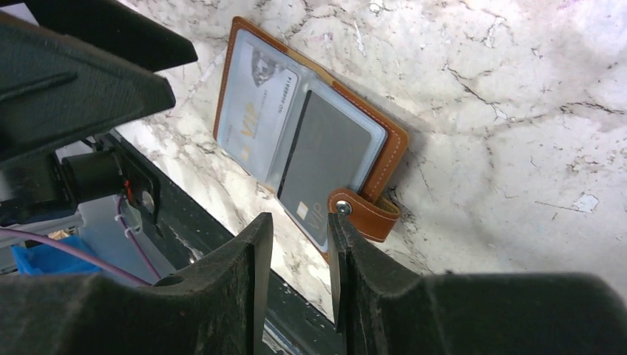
Operator: How far forward of the tool tip is the brown cover at (375, 214), along the tool axis? In m, please. Return JSON.
Robot: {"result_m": 0.014}
Operator: From the jaws, how far left or right is the pale grey VIP card at (336, 144)? In m, please. Return JSON. Use signs: + is left.
Robot: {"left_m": -0.019}
Operator: With a tolerance of 0.02 m, is the gripper pointed at the brown cover at (375, 214)? Return JSON.
Robot: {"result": false}
Operator: Looking down the gripper's axis, how far ahead of the tips is the pale grey VIP card at (336, 144)? In m, please. Return JSON.
Robot: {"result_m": 0.051}
